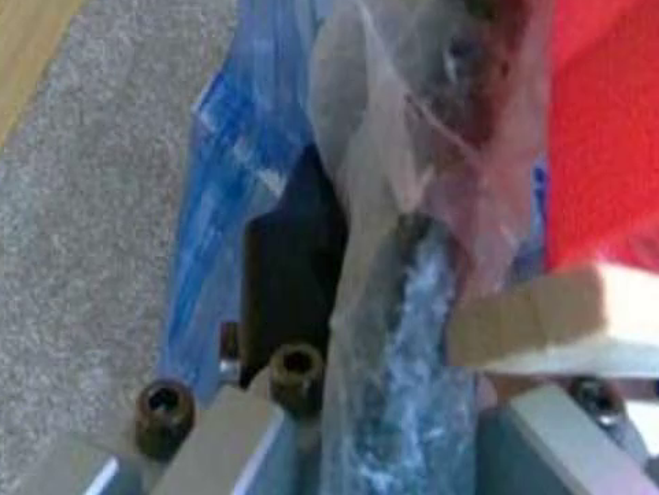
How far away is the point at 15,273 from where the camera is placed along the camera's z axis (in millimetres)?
417

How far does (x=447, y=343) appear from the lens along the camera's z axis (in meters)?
0.093

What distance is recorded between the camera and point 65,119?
0.430 m

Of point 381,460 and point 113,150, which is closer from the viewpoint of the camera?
point 381,460

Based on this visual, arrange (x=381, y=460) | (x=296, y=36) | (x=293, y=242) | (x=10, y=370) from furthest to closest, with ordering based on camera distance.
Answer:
(x=10, y=370), (x=296, y=36), (x=293, y=242), (x=381, y=460)

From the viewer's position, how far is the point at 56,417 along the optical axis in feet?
1.349

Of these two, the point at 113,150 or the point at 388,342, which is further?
the point at 113,150

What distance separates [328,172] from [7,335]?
35.4 cm

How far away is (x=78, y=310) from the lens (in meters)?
0.420

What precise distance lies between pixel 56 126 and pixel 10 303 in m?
0.092

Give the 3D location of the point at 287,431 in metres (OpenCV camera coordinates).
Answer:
(-0.006, 0.019, 0.094)

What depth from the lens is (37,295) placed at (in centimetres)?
41.7

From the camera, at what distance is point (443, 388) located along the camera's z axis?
93mm

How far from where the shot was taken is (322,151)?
129 mm

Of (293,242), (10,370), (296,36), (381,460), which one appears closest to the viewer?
(381,460)

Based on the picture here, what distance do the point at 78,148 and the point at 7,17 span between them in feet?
0.282

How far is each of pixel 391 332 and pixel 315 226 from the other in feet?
0.126

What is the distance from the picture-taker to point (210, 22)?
0.450 metres

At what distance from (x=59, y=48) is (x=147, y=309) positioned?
14.7cm

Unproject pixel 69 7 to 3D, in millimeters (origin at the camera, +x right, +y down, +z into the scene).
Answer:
(-173, -119, 422)

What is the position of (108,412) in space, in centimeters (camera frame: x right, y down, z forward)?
(-14.1, 7.8, 41.6)

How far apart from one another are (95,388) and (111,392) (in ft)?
0.035

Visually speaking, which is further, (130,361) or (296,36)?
(130,361)
